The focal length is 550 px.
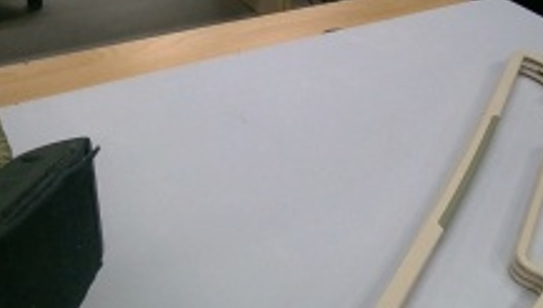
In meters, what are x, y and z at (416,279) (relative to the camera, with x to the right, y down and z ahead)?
(0.087, 0.075, 0.326)

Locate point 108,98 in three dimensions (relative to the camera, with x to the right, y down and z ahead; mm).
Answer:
(-132, -45, 443)

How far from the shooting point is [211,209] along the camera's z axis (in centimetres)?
35.7

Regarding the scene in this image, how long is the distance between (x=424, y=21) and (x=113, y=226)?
43.4 centimetres

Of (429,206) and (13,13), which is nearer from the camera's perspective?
(429,206)

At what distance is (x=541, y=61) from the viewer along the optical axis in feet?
1.727

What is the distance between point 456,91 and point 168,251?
312 mm

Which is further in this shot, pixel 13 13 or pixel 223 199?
pixel 13 13

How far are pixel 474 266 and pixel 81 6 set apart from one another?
1839mm

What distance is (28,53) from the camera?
162.4 cm

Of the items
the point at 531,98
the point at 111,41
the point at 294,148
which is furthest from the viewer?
the point at 111,41

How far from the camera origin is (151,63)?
526mm

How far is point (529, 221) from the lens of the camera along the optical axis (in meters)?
0.368

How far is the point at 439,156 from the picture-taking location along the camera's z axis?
0.422 m

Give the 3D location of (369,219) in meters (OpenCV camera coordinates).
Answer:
(0.065, 0.043, 0.363)

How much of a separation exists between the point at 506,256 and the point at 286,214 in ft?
0.473

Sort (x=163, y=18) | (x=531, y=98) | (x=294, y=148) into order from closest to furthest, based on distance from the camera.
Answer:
(x=294, y=148) < (x=531, y=98) < (x=163, y=18)

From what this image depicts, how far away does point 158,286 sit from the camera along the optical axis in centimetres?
30.7

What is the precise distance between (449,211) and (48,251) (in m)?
0.332

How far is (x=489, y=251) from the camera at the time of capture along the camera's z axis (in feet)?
1.142

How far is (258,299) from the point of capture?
307 mm

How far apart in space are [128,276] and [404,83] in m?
0.310

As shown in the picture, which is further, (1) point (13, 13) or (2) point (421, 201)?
(1) point (13, 13)
